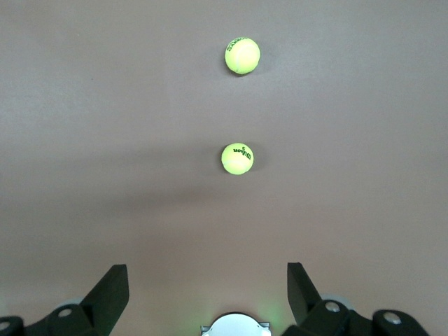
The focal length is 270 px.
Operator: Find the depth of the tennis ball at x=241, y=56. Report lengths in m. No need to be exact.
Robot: About 0.51 metres from the camera.
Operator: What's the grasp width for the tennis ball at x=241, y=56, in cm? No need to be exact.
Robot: Approximately 7 centimetres.
